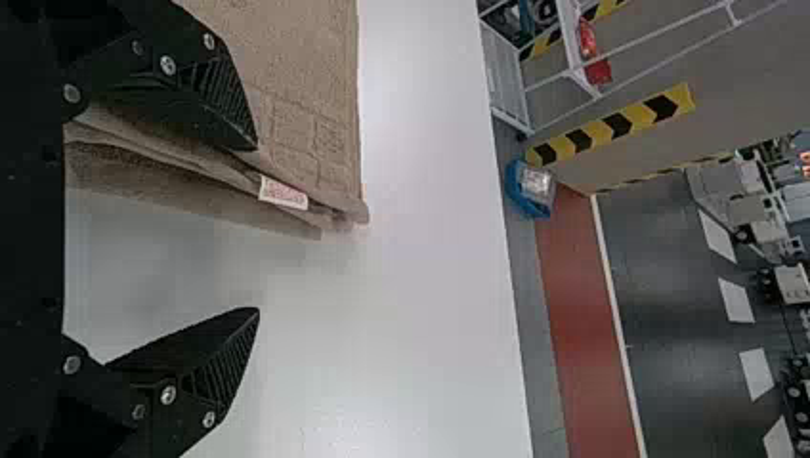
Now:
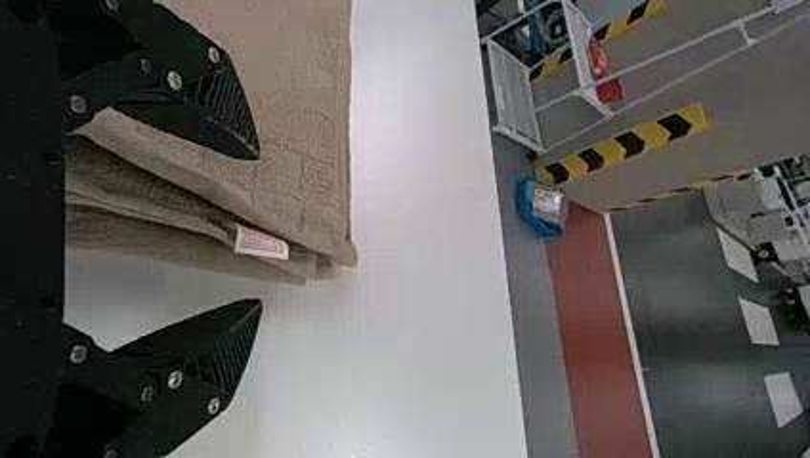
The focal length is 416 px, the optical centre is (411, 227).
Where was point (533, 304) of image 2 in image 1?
[522, 283]
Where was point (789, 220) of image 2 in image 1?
[768, 202]
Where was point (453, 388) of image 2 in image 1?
[459, 343]
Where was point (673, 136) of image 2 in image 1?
[659, 117]
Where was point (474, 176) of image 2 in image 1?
[475, 143]
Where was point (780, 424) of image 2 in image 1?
[753, 398]
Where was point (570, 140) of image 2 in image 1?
[558, 121]
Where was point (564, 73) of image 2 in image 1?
[553, 54]
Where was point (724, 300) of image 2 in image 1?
[705, 280]
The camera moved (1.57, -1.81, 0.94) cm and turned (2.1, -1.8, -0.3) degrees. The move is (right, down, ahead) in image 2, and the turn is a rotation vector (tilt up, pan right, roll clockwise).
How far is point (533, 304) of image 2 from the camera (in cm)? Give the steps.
Match in image 1: (522, 283)
Lens distortion: small
With the camera's turn undone = (522, 283) rotated by (-2.1, 1.8, 0.3) degrees = (536, 300)
Parallax in y = 300 - 304 = -4 px, too small to triangulate
Estimated depth ≈ 199.8 cm
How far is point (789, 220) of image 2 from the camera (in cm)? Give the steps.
Match in image 1: (768, 202)
Lens distortion: small
With the camera's turn undone = (768, 202) rotated by (-2.1, 1.8, 0.3) degrees = (791, 219)
Parallax in x = 791 - 789 = 2 px, too small to triangulate
Estimated depth ≈ 683.0 cm
